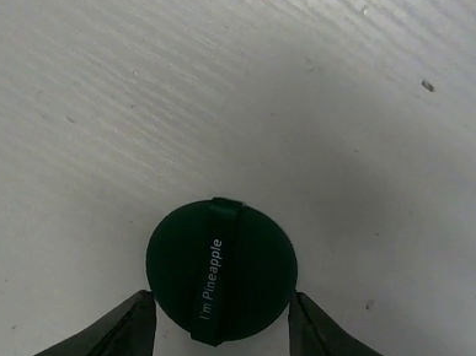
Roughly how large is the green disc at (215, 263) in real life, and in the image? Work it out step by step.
Real size ≈ 5.2 cm
Opposite edges: (168, 216), (273, 321)
Apparent size = sqrt((273 - 168)^2 + (321 - 216)^2) = 148 px
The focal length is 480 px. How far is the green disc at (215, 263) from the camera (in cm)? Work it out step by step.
Distance = focal length * real size / apparent size = 480 * 5.2 / 148 = 16.9 cm
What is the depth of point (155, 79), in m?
0.147
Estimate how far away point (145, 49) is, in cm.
14.4
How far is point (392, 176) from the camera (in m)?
0.151
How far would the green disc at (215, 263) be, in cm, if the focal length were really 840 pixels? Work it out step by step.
Distance = focal length * real size / apparent size = 840 * 5.2 / 148 = 29.5 cm
